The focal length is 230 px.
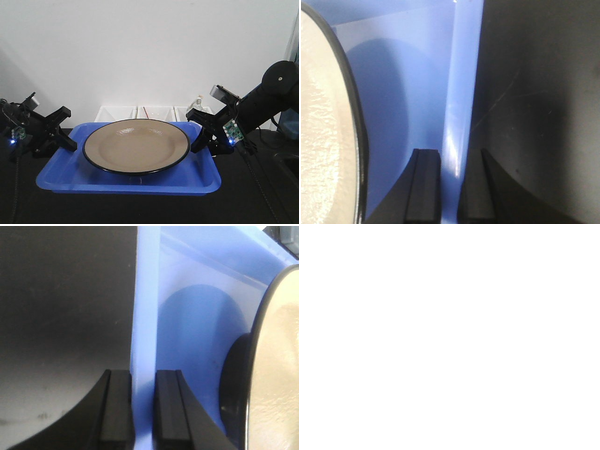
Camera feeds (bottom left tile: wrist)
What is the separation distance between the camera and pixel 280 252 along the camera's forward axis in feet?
0.613

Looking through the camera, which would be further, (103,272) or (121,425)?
(103,272)

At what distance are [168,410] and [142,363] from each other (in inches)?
1.12

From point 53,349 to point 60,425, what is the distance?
0.242 meters

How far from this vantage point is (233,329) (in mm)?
221

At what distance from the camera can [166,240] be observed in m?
0.176

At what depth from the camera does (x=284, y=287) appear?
0.564 feet

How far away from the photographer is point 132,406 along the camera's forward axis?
3.56 inches

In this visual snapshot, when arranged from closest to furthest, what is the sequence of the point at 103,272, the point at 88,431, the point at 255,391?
the point at 88,431, the point at 255,391, the point at 103,272

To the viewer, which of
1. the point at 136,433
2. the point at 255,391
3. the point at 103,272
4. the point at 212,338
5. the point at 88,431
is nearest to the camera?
the point at 88,431

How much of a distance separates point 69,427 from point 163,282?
137 millimetres

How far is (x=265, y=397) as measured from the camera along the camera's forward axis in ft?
0.621

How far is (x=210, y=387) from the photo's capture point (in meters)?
0.200

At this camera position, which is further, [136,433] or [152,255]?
[152,255]

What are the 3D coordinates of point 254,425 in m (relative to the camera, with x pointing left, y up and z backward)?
(-0.083, -0.073, -0.173)

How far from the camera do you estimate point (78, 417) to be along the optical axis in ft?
0.227

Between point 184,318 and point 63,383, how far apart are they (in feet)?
0.612

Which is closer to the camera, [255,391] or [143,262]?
[143,262]

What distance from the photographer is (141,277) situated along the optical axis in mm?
111

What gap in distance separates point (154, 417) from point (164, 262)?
4.88 inches

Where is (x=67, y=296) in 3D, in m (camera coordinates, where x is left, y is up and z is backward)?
(0.100, 0.041, -0.301)

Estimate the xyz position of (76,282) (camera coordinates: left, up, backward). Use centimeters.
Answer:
(9.0, 6.1, -30.7)

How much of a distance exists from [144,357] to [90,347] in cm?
22.0
